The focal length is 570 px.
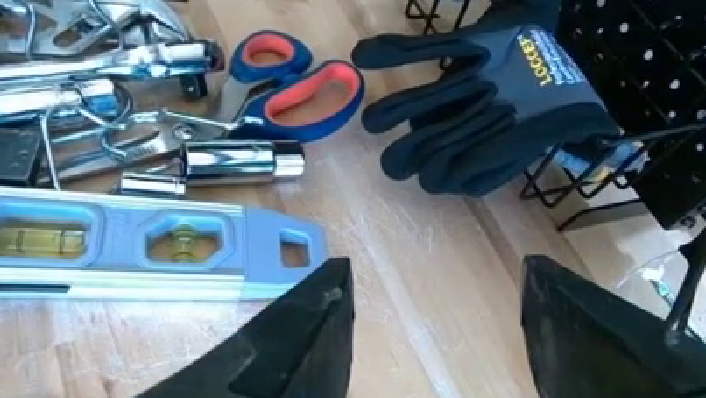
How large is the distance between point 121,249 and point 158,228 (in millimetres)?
18

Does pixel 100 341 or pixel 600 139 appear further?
pixel 600 139

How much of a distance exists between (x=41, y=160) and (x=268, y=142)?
99mm

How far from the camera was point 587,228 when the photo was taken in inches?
13.66

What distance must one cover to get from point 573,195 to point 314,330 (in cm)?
32.1

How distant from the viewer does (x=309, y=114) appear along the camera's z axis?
1.065 ft

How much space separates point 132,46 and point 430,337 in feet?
0.702

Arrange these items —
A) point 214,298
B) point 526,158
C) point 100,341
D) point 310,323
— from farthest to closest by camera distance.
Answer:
point 526,158 → point 214,298 → point 100,341 → point 310,323

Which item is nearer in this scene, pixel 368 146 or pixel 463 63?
pixel 463 63

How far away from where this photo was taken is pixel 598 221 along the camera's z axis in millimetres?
353

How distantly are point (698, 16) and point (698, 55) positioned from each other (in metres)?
0.022

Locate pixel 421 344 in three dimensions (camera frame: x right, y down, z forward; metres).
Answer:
(0.032, 0.066, 0.260)

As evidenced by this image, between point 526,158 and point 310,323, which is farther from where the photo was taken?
point 526,158

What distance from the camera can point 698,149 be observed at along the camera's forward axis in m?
0.317

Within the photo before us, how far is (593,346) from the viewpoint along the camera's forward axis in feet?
0.259

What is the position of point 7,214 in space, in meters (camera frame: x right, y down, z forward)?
(-0.132, 0.006, 0.225)

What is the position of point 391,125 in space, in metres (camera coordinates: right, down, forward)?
(0.021, -0.039, 0.299)

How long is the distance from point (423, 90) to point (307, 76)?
3.07 inches

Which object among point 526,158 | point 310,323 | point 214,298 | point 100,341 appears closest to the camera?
point 310,323

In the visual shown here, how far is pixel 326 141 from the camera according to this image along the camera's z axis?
1.050ft

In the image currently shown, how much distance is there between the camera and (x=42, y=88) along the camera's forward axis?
10.20 inches

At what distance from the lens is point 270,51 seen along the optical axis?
1.139 feet

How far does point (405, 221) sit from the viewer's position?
303mm
